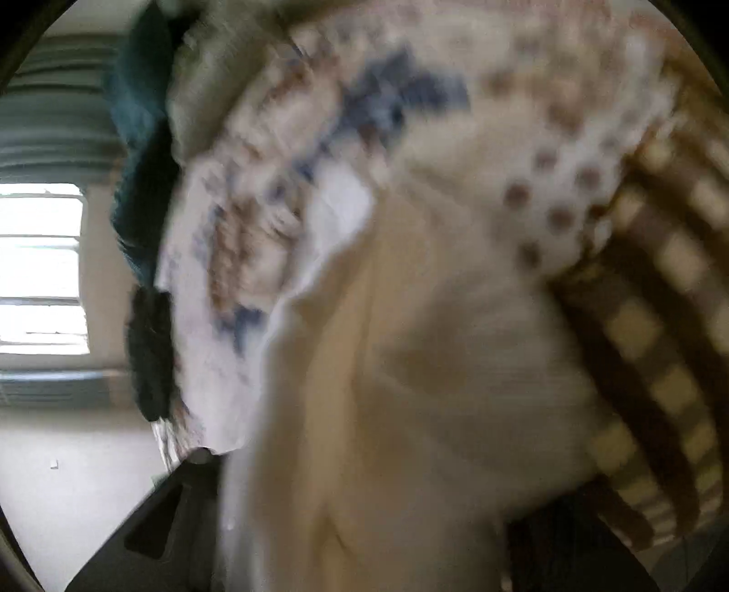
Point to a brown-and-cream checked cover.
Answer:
(660, 364)

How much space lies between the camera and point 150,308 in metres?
0.516

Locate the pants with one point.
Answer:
[409, 387]

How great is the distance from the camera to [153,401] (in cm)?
51.9

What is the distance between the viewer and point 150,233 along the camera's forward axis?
70.3 centimetres

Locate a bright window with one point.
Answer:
[40,269]
